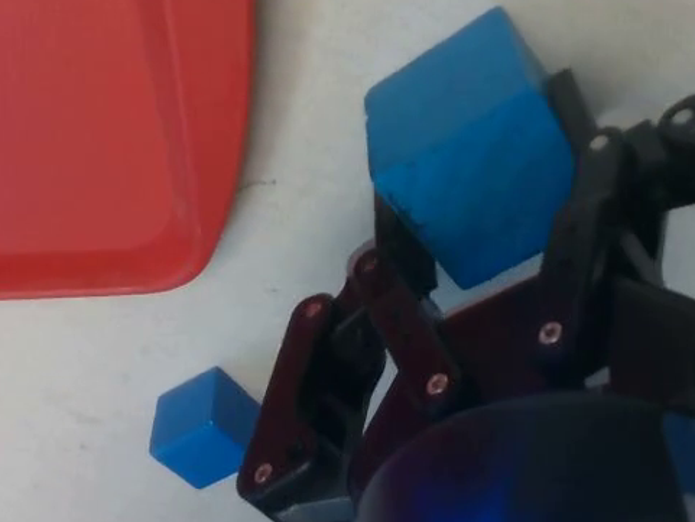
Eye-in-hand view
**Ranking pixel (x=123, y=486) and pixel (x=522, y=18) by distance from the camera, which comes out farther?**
Pixel (x=123, y=486).

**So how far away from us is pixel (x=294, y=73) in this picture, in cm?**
26.2 cm.

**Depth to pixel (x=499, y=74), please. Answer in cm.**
22.2 cm.

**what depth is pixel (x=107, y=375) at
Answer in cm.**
33.7 cm.

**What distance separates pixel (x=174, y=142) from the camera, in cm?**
27.2 cm.

